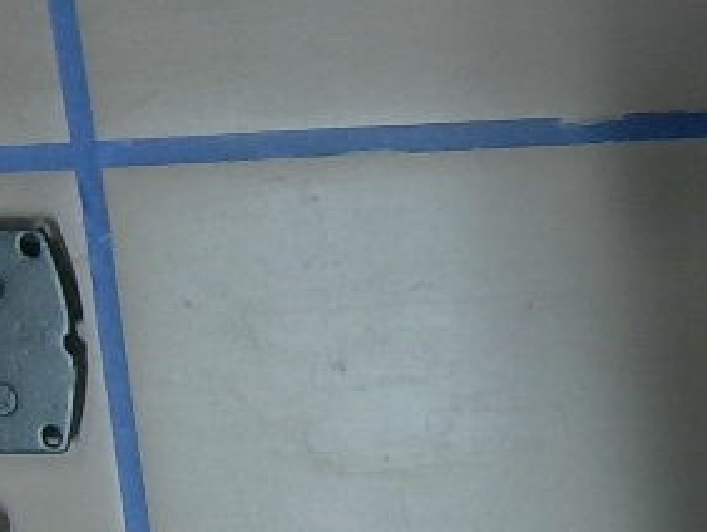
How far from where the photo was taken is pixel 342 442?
45.7 cm

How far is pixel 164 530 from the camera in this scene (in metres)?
0.476

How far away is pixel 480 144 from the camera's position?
0.427 m

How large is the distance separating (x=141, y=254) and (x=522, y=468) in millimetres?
168

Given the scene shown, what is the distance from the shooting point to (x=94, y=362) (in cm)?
46.6

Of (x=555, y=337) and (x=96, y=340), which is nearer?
(x=555, y=337)

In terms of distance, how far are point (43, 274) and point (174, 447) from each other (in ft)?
0.274

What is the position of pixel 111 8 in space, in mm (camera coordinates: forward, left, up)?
(440, 87, 92)

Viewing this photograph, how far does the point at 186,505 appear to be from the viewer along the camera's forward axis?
1.549 ft

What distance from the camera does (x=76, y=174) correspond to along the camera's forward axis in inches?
17.87

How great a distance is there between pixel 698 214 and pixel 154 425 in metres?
0.227

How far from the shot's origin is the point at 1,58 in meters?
0.450

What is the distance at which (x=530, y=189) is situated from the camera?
0.427 m

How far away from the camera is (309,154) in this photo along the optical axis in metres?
0.438

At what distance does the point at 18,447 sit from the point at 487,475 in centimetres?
18.5

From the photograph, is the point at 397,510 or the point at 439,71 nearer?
the point at 439,71

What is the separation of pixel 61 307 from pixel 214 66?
0.109 m

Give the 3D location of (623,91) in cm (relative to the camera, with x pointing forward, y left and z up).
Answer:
(41.5, -9.7, 6.3)

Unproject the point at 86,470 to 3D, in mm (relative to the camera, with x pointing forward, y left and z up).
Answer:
(476, 107, -83)

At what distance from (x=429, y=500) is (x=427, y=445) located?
2.3cm
